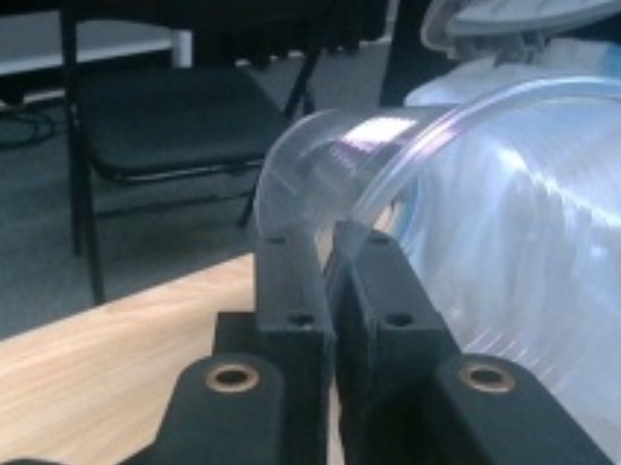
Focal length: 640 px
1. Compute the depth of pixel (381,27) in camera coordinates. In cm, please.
281.8 cm
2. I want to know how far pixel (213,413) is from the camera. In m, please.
0.066 m
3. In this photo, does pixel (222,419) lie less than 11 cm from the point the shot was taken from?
yes
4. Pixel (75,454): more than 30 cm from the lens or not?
yes
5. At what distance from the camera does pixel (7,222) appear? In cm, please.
156.2 cm
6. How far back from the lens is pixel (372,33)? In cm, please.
280.5 cm
